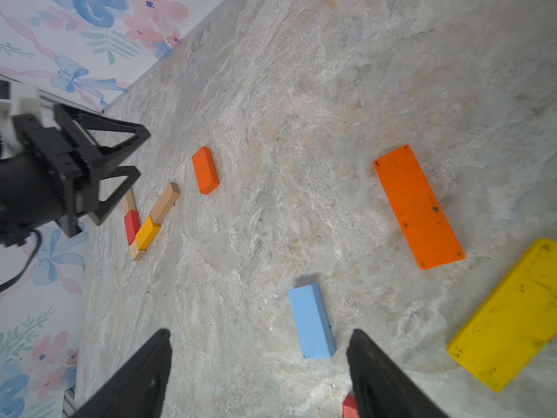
Operator: Depth to the yellow block near <529, 315>, please. (Unit: metres) Roughly is fine. Answer in JSON.
Robot: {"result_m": 0.15}
Operator: what is distance between the yellow block near <529, 315> and the light blue block near <311, 319>
(Unit: metres) Roughly is fine. Answer in JSON.
Robot: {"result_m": 0.15}
Operator: For this image, determine the depth of the red block near <132, 226>. (Unit: metres) Roughly is fine. Answer in JSON.
Robot: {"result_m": 0.43}
Operator: Measure the straight-line distance from point <381, 252> to point <384, 335>. (Unit: metres) Roughly is fine. Answer in JSON.
Robot: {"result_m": 0.06}
Operator: Depth-wise, the long orange block near <418, 207> or the light blue block near <311, 319>: which comes first? Answer in JSON.
Robot: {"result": "long orange block"}
Operator: Give me the range from the camera to point <381, 252>. (Unit: metres) Roughly is fine. Answer in JSON.
Robot: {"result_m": 0.21}
